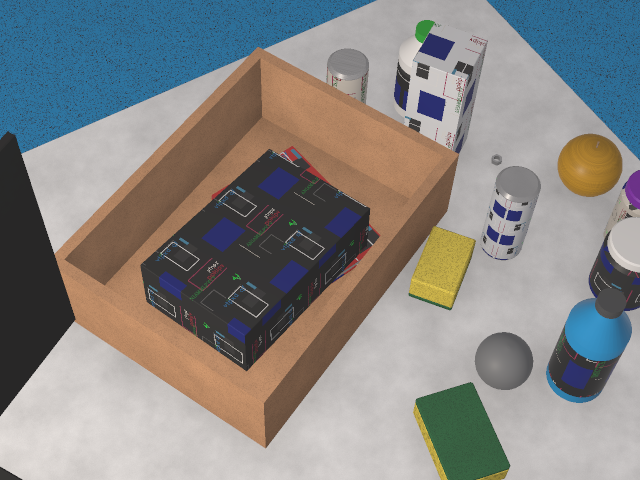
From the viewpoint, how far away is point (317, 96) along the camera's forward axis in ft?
4.584

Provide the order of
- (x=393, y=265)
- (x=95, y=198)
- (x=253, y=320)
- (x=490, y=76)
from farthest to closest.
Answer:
(x=490, y=76), (x=95, y=198), (x=393, y=265), (x=253, y=320)

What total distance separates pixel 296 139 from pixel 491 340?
15.98 inches

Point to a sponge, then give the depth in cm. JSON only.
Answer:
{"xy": [441, 268], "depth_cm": 133.8}

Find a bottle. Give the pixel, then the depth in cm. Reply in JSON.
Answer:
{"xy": [589, 347], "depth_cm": 118.6}

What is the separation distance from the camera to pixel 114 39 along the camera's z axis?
2.806 m

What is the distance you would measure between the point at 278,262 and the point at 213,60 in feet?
5.275

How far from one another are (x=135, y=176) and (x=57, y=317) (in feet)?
0.781

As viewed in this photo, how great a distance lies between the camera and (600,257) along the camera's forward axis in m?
1.320

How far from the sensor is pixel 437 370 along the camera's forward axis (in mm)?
1307

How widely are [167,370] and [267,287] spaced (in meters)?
0.151

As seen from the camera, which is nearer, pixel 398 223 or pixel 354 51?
pixel 398 223

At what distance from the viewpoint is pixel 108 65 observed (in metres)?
2.758

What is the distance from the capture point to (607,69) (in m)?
2.789

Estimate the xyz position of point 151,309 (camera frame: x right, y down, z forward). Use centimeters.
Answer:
(-20.4, 8.4, 134.0)

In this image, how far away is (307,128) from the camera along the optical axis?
146.3 centimetres

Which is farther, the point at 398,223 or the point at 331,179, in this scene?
the point at 331,179

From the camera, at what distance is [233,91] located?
4.571 feet

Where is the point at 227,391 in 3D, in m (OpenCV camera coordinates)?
(-0.099, 0.163, 1.188)
